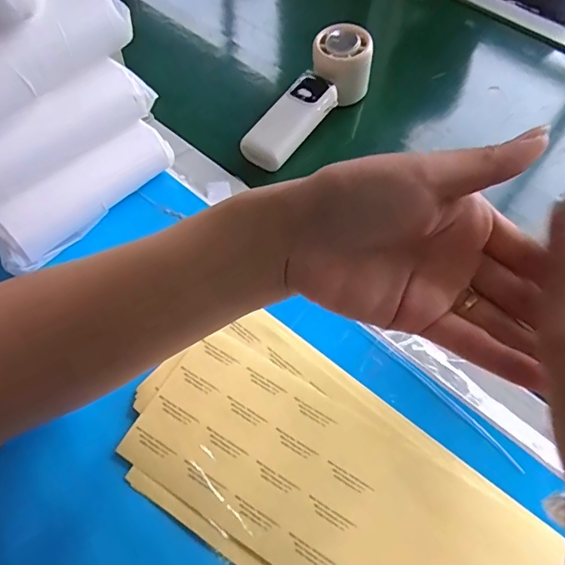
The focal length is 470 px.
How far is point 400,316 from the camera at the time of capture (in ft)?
0.721

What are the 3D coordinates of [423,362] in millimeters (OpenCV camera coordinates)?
(99, 56, 333)

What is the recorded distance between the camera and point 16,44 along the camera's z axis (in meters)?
0.286

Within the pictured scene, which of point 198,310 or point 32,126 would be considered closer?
point 198,310

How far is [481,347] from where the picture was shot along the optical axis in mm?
206

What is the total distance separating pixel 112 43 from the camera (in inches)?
12.95

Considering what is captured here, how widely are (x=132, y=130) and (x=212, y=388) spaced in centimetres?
21.0

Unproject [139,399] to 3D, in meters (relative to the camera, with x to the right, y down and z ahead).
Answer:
(-0.092, 0.075, 0.304)

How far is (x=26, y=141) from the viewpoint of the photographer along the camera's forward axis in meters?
0.315

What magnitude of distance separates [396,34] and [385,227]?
67.3cm

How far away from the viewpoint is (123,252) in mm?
242

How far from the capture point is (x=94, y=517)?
27.6 centimetres

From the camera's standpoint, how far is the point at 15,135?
1.008 ft

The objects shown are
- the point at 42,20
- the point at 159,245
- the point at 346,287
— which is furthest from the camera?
the point at 42,20

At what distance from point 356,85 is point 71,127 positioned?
0.272 metres

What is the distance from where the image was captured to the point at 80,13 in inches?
11.83

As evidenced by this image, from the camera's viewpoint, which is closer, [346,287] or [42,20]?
[346,287]

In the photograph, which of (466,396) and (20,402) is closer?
(20,402)

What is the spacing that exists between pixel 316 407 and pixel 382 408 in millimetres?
43

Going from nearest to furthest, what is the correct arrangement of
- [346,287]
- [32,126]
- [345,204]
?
[345,204] < [346,287] < [32,126]

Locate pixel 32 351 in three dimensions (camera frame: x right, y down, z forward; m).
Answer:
(-0.124, 0.034, 0.234)

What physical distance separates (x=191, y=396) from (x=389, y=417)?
0.421 feet
